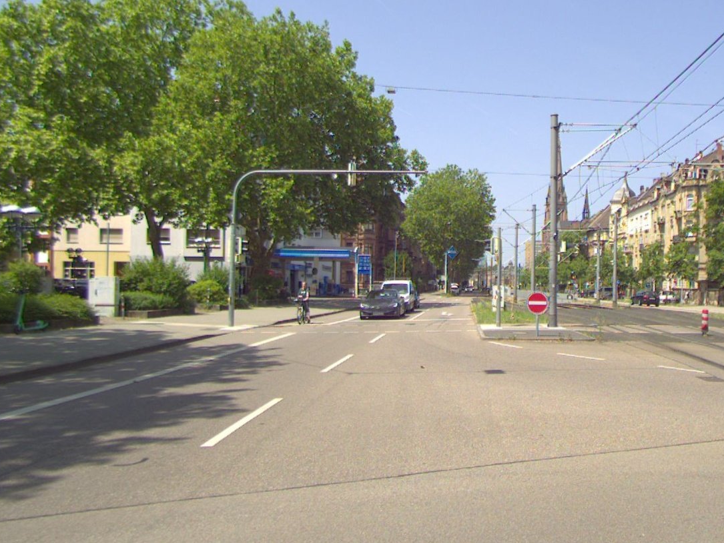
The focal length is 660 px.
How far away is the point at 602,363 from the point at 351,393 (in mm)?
5265

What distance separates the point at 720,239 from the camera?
59.8 m

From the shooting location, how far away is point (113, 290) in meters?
28.2

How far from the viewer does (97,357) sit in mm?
15159

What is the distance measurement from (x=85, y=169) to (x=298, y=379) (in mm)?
41444

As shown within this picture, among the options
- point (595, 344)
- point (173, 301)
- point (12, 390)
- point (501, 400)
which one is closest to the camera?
point (501, 400)

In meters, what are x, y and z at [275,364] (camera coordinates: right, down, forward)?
(-1.61, 1.73, 13.10)

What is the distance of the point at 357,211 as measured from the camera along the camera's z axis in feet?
165

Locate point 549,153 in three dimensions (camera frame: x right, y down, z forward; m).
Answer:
(6.79, -4.11, 23.19)

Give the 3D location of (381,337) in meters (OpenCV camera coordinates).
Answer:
(0.58, 1.75, 18.27)

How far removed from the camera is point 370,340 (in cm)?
1730

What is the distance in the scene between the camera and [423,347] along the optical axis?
15566 mm

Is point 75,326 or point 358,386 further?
point 75,326

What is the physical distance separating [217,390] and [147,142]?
33.7m

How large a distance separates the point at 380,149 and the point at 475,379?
4131 centimetres

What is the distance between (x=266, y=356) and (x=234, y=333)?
6127 mm

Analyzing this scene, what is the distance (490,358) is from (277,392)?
500 cm

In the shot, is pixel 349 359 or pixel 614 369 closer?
pixel 614 369

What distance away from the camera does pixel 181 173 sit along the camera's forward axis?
46.3 meters

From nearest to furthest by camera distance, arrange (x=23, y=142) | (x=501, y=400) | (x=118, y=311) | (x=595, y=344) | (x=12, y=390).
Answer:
1. (x=501, y=400)
2. (x=12, y=390)
3. (x=595, y=344)
4. (x=118, y=311)
5. (x=23, y=142)

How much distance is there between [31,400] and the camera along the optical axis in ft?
31.5

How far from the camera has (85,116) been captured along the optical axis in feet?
156

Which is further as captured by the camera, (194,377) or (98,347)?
(98,347)
